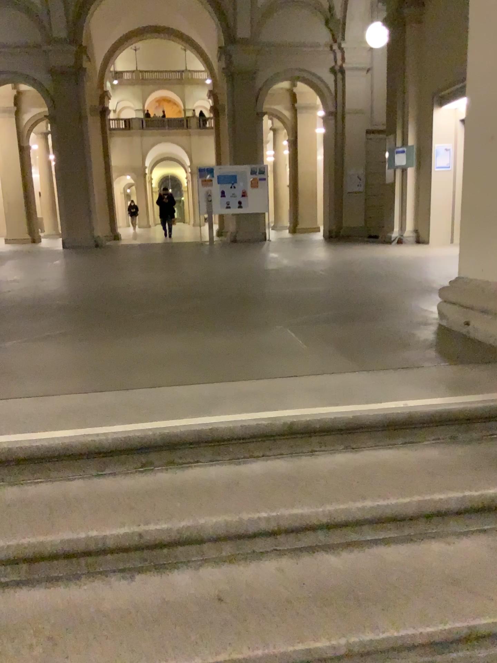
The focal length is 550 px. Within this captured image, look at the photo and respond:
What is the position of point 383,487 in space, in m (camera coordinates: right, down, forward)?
(0.40, 0.48, 1.62)

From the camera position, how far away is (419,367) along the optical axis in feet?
7.54

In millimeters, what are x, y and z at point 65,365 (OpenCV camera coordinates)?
(-844, 189, 2535)

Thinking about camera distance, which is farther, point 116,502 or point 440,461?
point 440,461

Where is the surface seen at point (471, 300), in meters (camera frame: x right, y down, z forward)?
(1.14, -0.12, 2.79)

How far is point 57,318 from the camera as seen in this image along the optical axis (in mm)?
3695

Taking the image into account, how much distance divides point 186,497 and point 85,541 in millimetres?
295

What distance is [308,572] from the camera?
57.7 inches

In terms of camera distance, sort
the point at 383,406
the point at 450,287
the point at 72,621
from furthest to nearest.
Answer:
the point at 450,287 > the point at 383,406 > the point at 72,621

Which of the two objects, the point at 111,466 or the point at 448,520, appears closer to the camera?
the point at 448,520

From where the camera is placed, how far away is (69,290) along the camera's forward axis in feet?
15.8

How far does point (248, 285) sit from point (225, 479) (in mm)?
3314

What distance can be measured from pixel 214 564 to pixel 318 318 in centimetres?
213

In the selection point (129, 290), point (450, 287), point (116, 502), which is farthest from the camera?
point (129, 290)

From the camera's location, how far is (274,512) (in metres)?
1.51

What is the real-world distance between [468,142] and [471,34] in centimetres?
53

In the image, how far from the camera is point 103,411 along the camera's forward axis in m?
1.90

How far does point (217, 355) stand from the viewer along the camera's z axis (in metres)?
2.62

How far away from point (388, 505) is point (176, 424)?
2.29 ft

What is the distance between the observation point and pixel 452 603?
1353 mm

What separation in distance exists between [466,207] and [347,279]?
2.08 metres

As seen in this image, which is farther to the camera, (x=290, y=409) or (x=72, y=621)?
(x=290, y=409)

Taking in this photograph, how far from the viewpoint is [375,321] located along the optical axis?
10.8 feet
